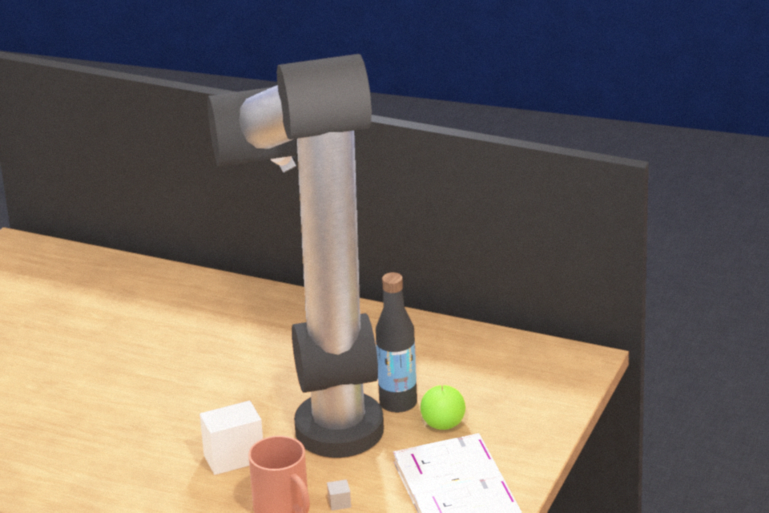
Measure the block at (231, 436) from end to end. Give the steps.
True size ~ 9.5 cm
Opposite edges: (224, 407), (240, 467)
Size in pixels = sqrt((240 - 224)**2 + (467 - 407)**2) = 62 px
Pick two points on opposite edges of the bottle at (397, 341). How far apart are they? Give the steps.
True size ~ 5.9 cm
Opposite edges: (375, 343), (414, 341)
Size in pixels = sqrt((414 - 375)**2 + (343 - 341)**2) = 39 px
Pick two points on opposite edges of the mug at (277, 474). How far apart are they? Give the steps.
True size ~ 8.0 cm
Opposite edges: (251, 477), (306, 472)
Size in pixels = sqrt((306 - 251)**2 + (477 - 472)**2) = 55 px
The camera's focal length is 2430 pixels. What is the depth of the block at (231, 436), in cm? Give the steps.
Distance = focal length * true size / size in pixels = 2430 * 9.5 / 62 = 372.3 cm
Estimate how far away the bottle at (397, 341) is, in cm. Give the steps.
Distance = focal length * true size / size in pixels = 2430 * 5.9 / 39 = 367.6 cm
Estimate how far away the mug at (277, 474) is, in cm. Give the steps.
Distance = focal length * true size / size in pixels = 2430 * 8.0 / 55 = 353.5 cm
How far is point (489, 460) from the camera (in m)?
3.63
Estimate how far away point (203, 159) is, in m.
4.07
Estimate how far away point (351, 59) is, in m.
3.34
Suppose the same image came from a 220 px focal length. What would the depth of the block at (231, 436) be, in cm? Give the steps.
Distance = focal length * true size / size in pixels = 220 * 9.5 / 62 = 33.7 cm
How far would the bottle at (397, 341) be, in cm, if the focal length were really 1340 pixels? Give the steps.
Distance = focal length * true size / size in pixels = 1340 * 5.9 / 39 = 202.7 cm
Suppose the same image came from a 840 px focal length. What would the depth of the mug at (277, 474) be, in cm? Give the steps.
Distance = focal length * true size / size in pixels = 840 * 8.0 / 55 = 122.2 cm
